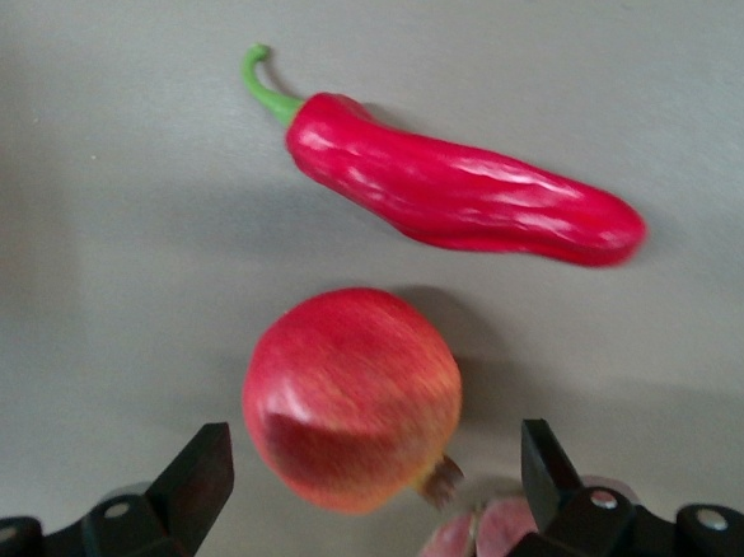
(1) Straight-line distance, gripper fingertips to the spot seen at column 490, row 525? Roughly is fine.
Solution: Approximately 7 cm.
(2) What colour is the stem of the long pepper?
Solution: Light green
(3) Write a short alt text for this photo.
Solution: A long red pepper and a pomegranate lie on a grey surface in front of a black gripper.
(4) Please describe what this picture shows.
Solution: A shiny red pepper with a curved stem lies above a red pomegranate on a plain grey surface, with a pinkish object partly visible at the bottom edge between two black gripper fingers.
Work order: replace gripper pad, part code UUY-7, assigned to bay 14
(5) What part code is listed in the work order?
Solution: UUY-7
